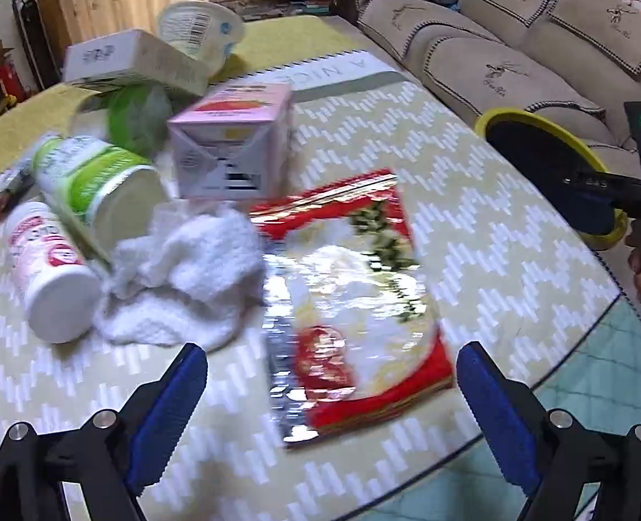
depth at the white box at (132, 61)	166 millimetres.
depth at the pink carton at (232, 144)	137 millimetres.
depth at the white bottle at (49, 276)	119 millimetres.
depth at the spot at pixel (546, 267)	184 millimetres.
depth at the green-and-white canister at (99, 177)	138 millimetres.
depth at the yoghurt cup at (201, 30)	233 millimetres.
